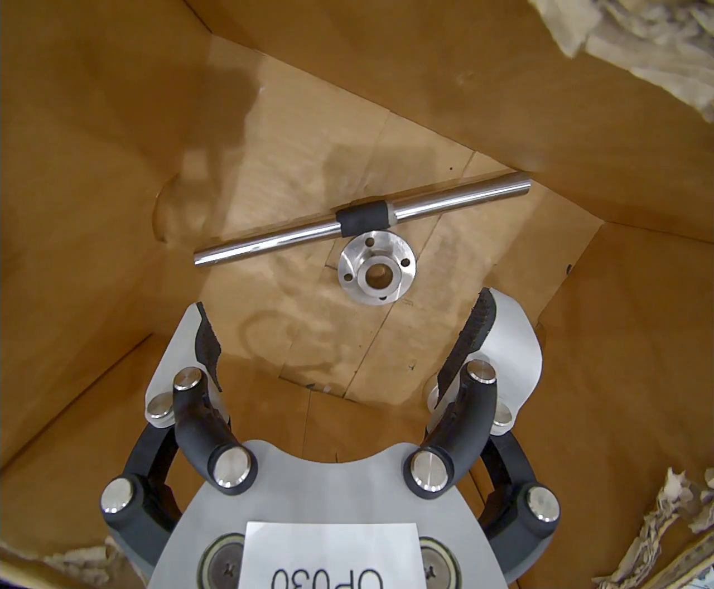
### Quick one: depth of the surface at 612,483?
4.9 in

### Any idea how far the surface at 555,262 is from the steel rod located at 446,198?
4.3 in

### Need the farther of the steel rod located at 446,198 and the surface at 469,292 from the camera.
The surface at 469,292

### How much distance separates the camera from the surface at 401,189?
7.4 in

